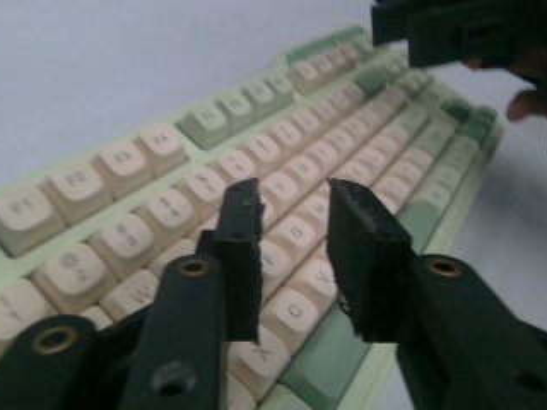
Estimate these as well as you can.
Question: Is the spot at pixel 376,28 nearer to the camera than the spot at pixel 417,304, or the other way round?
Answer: The spot at pixel 417,304

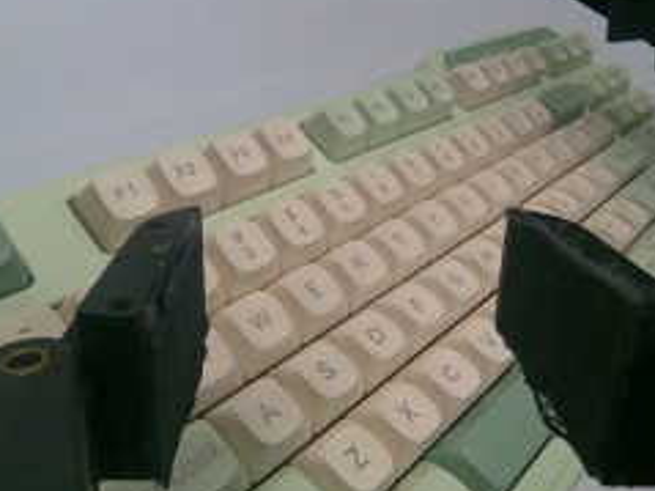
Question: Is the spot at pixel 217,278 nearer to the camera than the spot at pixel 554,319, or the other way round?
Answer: The spot at pixel 554,319

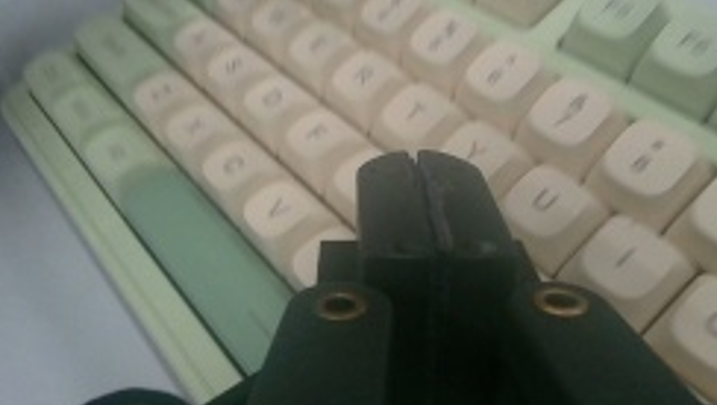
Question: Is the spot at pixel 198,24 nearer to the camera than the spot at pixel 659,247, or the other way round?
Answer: The spot at pixel 659,247

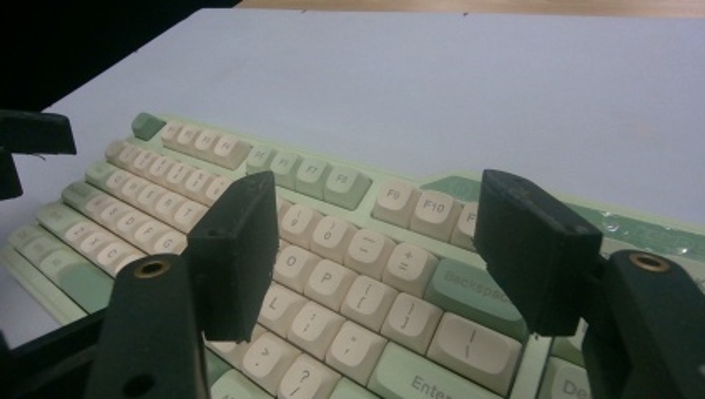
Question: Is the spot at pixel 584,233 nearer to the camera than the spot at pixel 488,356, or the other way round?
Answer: The spot at pixel 584,233

